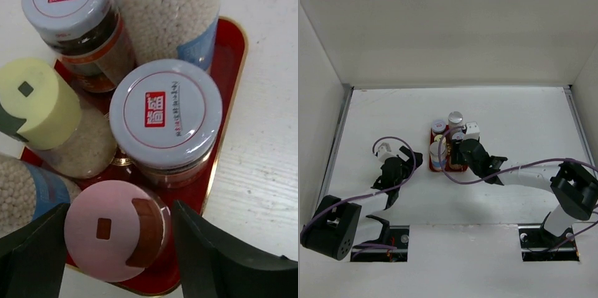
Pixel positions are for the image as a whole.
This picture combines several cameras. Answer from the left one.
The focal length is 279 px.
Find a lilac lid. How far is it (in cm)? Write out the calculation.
Position in the image: (166, 113)
Endpoints: (130, 156), (209, 77)
Apparent span = √((209 − 130)² + (156 − 77)²) = 112 px
Actual span ≈ 6.1 cm
Distance from the camera = focal length × actual span / apparent span = 279 × 6.1 / 112 = 15.2 cm
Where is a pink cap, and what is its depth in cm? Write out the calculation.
Position in the image: (108, 247)
Endpoints: (84, 273), (145, 188)
Apparent span = √((145 − 84)² + (273 − 188)²) = 105 px
Actual span ≈ 4.3 cm
Distance from the camera = focal length × actual span / apparent span = 279 × 4.3 / 105 = 11.4 cm
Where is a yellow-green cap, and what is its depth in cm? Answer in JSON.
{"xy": [37, 106], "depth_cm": 15.3}
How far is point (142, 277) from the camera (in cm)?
22.3
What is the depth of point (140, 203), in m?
0.12
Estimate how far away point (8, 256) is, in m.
0.08
